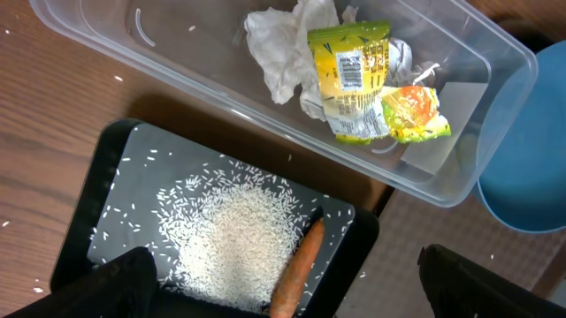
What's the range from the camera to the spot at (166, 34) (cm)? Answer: It's 25.2 cm away.
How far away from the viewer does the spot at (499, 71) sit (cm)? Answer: 23.3 cm or so.
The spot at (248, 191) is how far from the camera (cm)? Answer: Somewhere near 29.7 cm.
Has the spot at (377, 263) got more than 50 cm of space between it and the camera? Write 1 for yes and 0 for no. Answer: 0
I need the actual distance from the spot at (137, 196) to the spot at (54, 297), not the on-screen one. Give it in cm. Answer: 24.0 cm
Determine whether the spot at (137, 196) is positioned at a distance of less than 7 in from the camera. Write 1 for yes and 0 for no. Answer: 0
